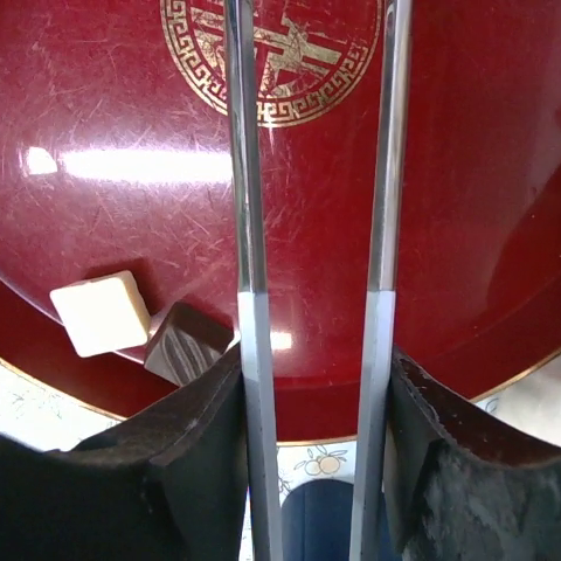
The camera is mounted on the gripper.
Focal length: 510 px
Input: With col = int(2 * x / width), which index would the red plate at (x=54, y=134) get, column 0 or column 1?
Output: column 0
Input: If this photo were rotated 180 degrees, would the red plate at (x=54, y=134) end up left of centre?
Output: no
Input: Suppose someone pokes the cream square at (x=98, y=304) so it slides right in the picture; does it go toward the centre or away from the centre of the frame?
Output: toward the centre
